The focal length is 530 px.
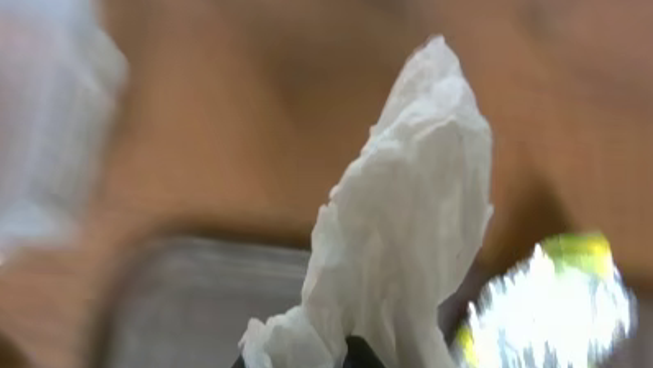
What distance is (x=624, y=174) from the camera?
0.320 meters

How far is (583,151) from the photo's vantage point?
12.55 inches

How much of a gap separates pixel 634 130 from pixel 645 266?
0.081 metres

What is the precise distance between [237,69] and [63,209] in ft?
0.387

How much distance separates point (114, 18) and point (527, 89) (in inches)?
9.53

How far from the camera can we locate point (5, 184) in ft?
0.862

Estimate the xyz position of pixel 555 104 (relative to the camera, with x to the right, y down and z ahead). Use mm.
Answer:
(135, -47, 321)

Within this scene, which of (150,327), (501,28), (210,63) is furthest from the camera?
(501,28)

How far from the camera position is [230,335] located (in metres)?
0.269

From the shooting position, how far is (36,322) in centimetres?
25.6

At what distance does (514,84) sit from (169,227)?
21.4cm

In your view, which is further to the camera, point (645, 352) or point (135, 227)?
point (645, 352)

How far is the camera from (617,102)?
32.8 cm

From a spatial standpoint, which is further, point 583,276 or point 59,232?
point 583,276

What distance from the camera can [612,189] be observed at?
317 millimetres

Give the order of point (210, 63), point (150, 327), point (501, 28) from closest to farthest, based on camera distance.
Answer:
point (150, 327)
point (210, 63)
point (501, 28)

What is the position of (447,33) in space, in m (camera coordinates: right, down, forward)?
(0.071, -0.089, 0.319)

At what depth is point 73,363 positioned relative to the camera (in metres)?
0.255

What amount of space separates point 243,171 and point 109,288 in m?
0.091

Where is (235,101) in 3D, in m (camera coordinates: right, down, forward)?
(-0.051, -0.046, 0.292)

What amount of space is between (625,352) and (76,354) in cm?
29.0

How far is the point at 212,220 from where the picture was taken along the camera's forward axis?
0.279m

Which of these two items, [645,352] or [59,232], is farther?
[645,352]
